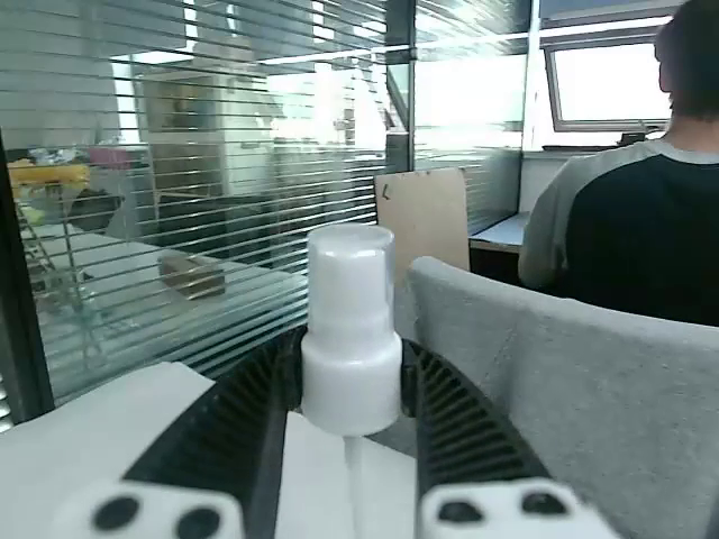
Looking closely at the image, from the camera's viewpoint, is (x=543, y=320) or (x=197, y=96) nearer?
(x=543, y=320)

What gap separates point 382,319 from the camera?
124 millimetres

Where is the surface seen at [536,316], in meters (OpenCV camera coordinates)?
(0.152, 0.042, 0.464)

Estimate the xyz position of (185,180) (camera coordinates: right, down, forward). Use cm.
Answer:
(-27.8, -13.5, 76.5)

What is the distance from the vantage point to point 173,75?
0.720 metres

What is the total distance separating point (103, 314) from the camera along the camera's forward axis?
707mm

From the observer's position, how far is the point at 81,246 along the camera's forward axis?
667 mm

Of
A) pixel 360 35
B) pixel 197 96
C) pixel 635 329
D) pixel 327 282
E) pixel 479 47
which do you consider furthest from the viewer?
pixel 479 47

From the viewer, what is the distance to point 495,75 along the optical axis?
1.526 m

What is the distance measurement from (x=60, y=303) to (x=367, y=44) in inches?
29.31

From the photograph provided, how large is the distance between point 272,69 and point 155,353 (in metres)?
0.500

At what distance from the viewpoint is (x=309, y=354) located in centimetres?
12.5

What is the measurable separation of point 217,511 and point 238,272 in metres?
0.828

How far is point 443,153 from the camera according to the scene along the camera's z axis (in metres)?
1.350

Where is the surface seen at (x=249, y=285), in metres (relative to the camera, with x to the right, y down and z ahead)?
(-0.214, 0.028, 0.899)

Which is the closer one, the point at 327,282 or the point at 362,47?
the point at 327,282

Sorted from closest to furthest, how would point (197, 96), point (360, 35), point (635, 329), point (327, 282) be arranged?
point (327, 282) < point (635, 329) < point (197, 96) < point (360, 35)

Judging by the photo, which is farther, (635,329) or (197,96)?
(197,96)

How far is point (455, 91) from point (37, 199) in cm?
104.5

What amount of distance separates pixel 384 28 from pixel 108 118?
2.077 feet

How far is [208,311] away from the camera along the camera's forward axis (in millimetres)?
838

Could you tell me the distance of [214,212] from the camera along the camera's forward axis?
2.671 feet

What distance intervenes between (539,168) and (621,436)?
1584 mm
